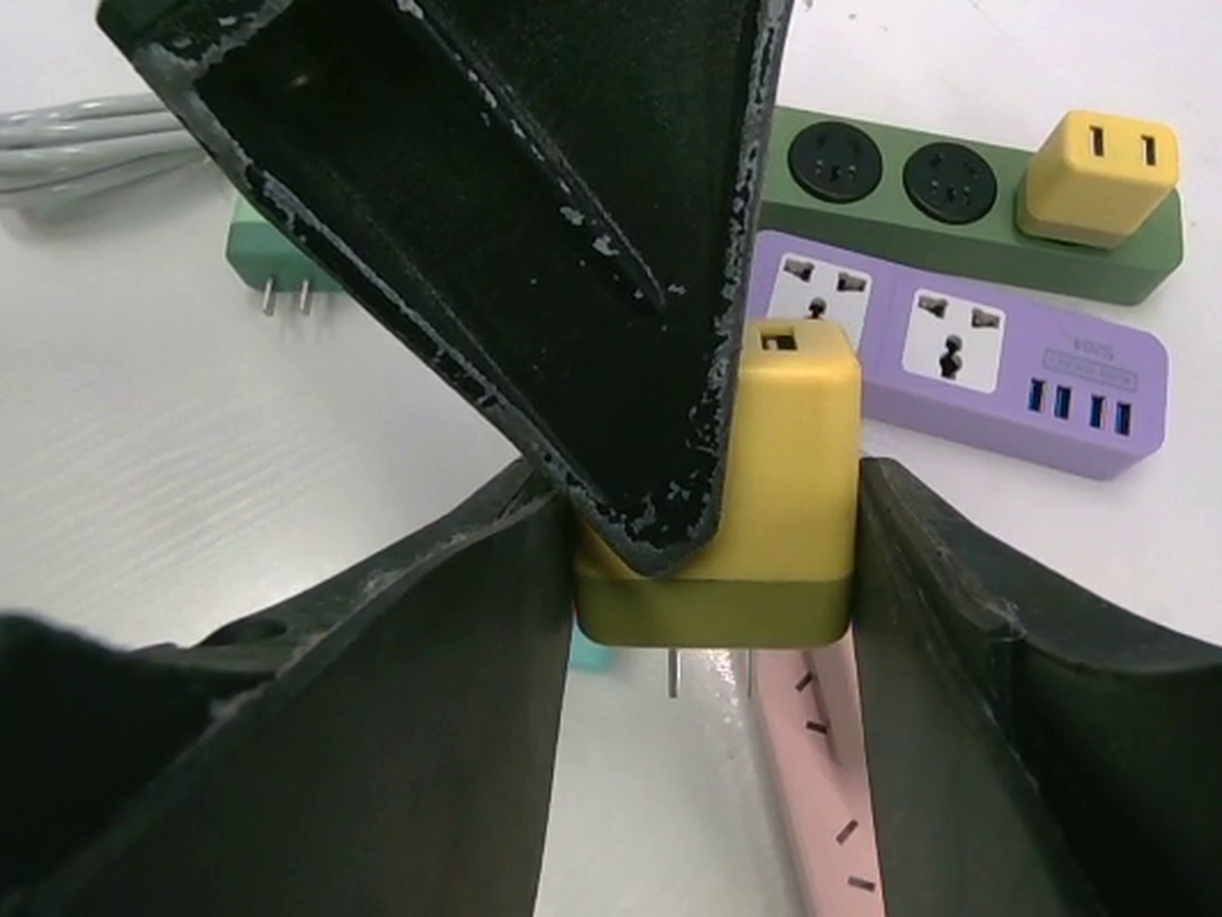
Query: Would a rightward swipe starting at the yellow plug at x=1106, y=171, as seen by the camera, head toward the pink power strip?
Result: No.
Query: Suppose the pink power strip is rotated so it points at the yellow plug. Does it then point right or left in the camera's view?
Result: Right.
